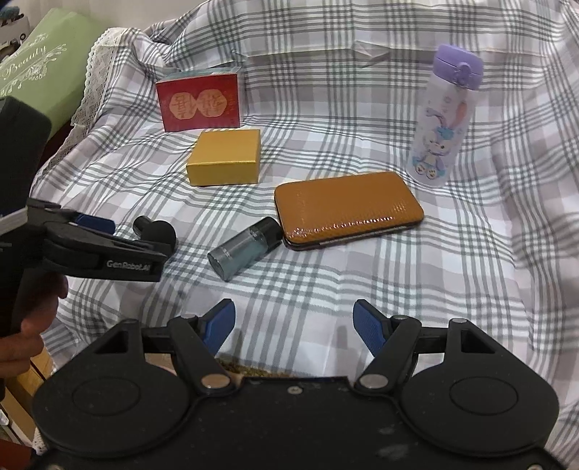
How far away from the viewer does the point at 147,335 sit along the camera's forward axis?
0.080 metres

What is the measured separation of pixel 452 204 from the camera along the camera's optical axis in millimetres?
301

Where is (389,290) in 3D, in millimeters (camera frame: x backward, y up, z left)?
(-223, -45, -80)

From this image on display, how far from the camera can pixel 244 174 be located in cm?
31.2

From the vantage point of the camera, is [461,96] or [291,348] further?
[461,96]

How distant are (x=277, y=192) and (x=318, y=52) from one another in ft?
0.828

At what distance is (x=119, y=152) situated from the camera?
1.135 ft

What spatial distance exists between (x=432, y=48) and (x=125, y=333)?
0.441m

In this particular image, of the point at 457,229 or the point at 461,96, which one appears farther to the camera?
the point at 457,229

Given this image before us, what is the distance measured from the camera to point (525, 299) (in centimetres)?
20.1

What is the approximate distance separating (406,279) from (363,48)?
0.331 metres

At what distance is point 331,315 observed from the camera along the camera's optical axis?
0.205 meters

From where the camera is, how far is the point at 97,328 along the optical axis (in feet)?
0.697

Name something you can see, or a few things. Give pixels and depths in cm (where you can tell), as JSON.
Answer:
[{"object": "tan leather case", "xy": [347, 213], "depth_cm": 26.2}, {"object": "lilac cartoon flask", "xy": [443, 116], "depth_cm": 25.2}, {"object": "checked cloth", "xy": [470, 289], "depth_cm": 21.7}, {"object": "small dark glass bottle", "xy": [246, 248]}, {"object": "green cushion", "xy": [43, 72]}]

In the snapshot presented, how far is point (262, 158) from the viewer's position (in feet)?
1.169

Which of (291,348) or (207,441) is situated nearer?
(207,441)

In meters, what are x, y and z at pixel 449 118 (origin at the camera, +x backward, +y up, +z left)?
(-0.250, 0.136, -0.173)

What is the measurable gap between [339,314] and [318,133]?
0.972 ft
